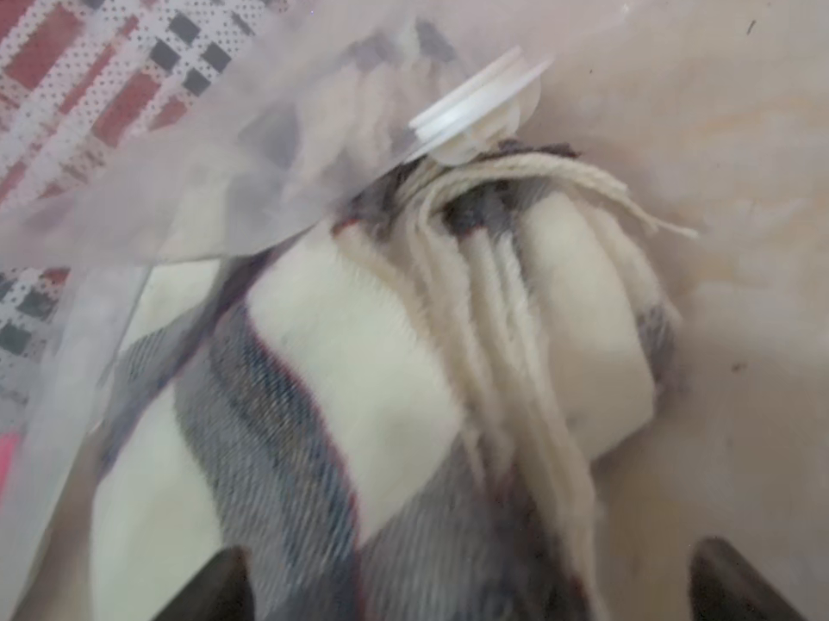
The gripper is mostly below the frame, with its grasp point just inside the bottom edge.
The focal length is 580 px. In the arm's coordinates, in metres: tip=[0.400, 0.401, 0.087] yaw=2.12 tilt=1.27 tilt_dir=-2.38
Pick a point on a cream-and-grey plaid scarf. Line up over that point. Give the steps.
Cream-and-grey plaid scarf: at (348, 439)
Going straight down, the gripper lands at: (490, 607)
Error right in the image: about -0.034 m
Error up in the image: about 0.036 m
Image right, in the arm's axes = (cos(yaw), sin(yaw)) = (cos(2.12), sin(2.12)) = (-0.522, 0.853)
Image up, in the arm's axes = (-sin(yaw), cos(yaw)) = (-0.853, -0.522)
Move = error right * image right + error up * image up = -0.034 * (-0.522, 0.853) + 0.036 * (-0.853, -0.522) = (-0.013, -0.048) m
Goal = tip + move = (0.400, 0.401) + (-0.013, -0.048) = (0.387, 0.353) m
Length of the move = sqrt((-0.013)^2 + (-0.048)^2) = 0.050 m
Lined up already (within 0.02 m)? 0.050 >= 0.02, so no
